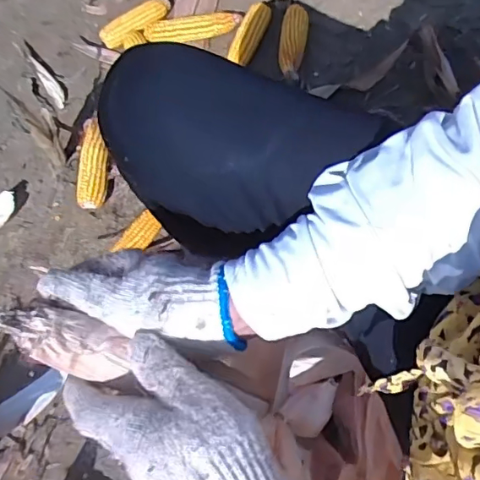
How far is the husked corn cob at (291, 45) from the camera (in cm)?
97.5
